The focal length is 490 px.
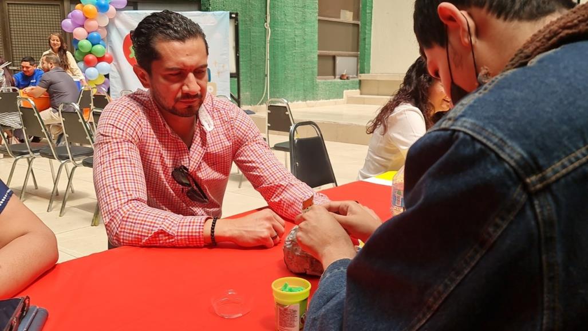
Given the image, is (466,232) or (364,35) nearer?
(466,232)

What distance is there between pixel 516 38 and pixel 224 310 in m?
0.73

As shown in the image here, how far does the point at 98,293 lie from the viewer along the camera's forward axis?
3.51 feet

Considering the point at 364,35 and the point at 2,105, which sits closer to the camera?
the point at 2,105

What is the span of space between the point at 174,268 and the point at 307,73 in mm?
9228

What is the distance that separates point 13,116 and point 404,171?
20.9ft

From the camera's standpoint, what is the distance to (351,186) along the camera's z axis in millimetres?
2133

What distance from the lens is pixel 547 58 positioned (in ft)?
1.53

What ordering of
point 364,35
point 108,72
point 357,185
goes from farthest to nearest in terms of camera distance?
point 364,35, point 108,72, point 357,185

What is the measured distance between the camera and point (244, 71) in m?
9.12

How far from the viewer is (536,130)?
16.6 inches

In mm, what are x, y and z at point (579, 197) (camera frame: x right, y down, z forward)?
(247, 28, 422)

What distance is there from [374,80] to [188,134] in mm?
9927

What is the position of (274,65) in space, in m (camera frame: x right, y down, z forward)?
(-0.38, -1.95, 9.53)

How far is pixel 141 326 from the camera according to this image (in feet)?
3.08

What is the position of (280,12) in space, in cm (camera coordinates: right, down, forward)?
(-25, -294, 941)

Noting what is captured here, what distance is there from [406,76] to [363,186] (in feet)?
2.67

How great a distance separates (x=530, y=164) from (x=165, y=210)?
1.46m

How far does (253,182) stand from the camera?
6.12ft

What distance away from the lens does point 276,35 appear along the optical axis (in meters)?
9.40

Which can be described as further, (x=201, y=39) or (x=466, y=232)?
(x=201, y=39)

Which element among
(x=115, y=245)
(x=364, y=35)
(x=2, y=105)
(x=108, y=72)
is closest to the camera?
(x=115, y=245)

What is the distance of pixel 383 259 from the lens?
52 cm
